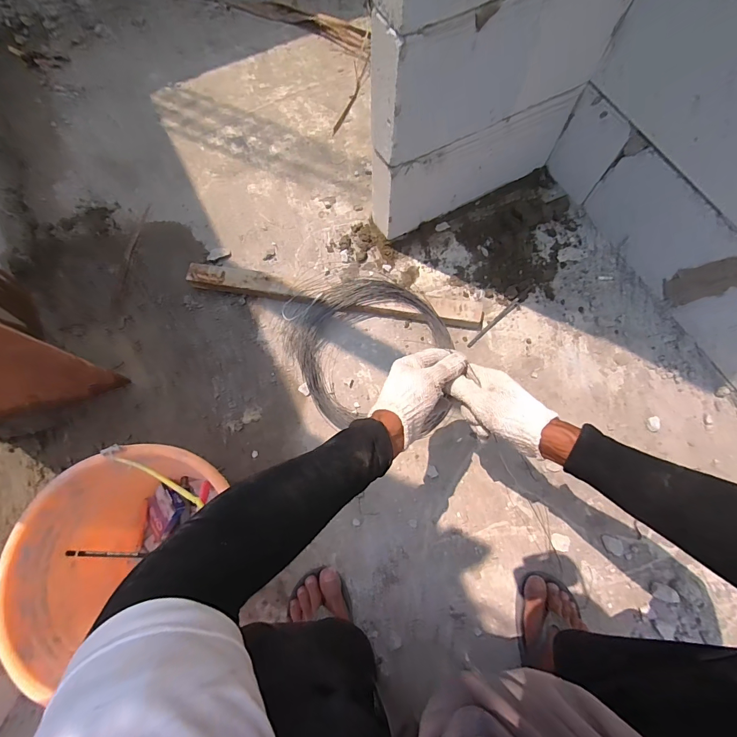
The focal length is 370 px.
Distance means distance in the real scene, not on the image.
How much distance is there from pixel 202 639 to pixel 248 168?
967 millimetres

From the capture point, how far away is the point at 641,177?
688 millimetres

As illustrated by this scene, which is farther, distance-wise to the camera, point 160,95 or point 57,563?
point 160,95

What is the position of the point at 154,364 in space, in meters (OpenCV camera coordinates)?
(-0.441, -0.008, 0.772)

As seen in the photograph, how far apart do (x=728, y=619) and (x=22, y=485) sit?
1244 millimetres

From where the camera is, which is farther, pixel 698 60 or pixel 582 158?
pixel 582 158

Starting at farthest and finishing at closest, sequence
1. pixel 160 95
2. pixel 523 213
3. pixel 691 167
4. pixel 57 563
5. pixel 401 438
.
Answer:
pixel 160 95
pixel 523 213
pixel 691 167
pixel 57 563
pixel 401 438

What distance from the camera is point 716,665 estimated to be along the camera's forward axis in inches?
11.40

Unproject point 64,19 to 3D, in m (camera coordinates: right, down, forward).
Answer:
(-0.840, -0.964, 1.032)

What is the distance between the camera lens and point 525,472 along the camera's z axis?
27.43 inches

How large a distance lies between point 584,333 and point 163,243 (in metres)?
0.943

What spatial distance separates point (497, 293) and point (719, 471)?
0.518m

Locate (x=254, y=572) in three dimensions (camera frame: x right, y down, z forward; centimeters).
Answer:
(-8.9, 16.0, 29.4)

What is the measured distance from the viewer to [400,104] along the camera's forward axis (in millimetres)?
540

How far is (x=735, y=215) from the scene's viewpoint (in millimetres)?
583

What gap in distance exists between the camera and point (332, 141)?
935mm

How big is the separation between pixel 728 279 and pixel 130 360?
112.0cm

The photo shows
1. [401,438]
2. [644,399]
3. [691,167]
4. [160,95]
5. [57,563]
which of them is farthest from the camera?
[160,95]

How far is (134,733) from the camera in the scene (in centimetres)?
16.7

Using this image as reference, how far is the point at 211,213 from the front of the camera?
873 millimetres

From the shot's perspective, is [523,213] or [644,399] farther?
[523,213]

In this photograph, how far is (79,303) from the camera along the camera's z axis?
80.7 centimetres

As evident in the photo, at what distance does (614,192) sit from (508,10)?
1.378ft
